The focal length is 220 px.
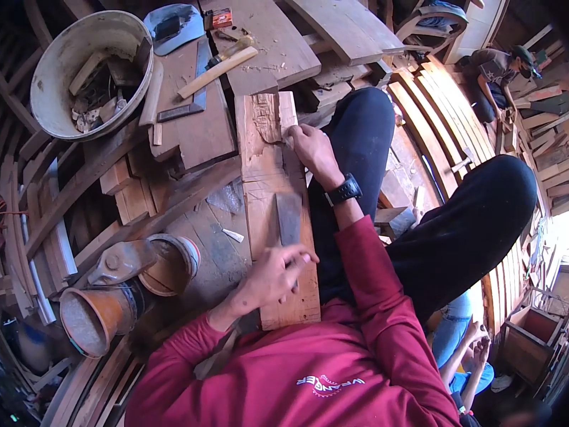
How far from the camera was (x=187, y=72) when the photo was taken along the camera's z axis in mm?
408

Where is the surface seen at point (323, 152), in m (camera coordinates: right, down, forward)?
(0.066, -0.103, 0.356)

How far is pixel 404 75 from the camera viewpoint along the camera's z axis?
38.74 inches

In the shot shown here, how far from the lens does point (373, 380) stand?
21.3 cm

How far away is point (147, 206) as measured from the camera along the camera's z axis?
21.93 inches

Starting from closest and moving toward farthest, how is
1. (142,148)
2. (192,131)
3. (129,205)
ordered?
(192,131) < (142,148) < (129,205)

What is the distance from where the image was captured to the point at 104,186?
1.617 ft

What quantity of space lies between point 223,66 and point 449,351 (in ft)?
3.406

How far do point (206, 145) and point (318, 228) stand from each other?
0.273 metres

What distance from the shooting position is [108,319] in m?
0.550

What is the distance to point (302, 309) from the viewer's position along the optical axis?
39.6 centimetres

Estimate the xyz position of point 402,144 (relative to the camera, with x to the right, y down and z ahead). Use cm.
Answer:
(70.9, -41.4, 112.4)

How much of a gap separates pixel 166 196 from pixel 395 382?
69.0cm

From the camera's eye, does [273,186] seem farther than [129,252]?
No

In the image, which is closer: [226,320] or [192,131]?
[226,320]

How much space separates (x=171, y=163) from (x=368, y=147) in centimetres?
51.1

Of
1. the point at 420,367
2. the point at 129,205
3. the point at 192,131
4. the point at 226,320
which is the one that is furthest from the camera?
the point at 129,205

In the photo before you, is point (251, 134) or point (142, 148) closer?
point (251, 134)

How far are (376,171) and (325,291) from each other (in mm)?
250

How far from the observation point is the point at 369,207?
15.77 inches

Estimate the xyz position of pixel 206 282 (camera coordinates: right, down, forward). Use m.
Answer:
(-0.408, 0.360, 1.053)

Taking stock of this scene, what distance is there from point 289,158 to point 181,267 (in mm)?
676

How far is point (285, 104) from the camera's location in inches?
15.65
